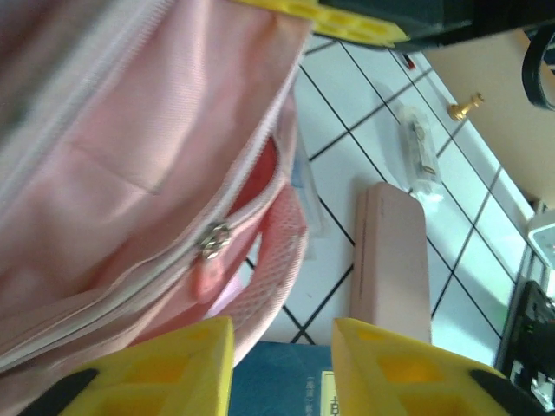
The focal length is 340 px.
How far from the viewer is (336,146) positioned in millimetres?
359

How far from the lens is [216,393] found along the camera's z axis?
77mm

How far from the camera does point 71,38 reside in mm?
84

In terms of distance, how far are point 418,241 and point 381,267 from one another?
63 mm

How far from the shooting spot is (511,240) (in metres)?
0.50

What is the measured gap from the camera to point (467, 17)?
0.332ft

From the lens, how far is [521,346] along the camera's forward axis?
39.8cm

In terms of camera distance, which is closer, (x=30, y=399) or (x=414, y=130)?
(x=30, y=399)

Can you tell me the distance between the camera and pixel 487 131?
607 mm

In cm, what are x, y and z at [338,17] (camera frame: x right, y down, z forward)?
(1.9, -6.0, 10.5)

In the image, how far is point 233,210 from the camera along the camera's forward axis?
129mm

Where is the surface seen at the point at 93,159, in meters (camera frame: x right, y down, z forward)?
(-0.054, -0.015, 0.101)

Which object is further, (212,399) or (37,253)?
(37,253)

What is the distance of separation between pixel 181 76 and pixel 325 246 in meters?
0.22

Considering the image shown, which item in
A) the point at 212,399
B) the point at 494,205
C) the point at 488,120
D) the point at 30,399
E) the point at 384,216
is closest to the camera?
the point at 212,399

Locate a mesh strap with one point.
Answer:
(282, 251)

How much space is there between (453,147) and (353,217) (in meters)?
0.27

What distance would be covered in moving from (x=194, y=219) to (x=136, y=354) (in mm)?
52
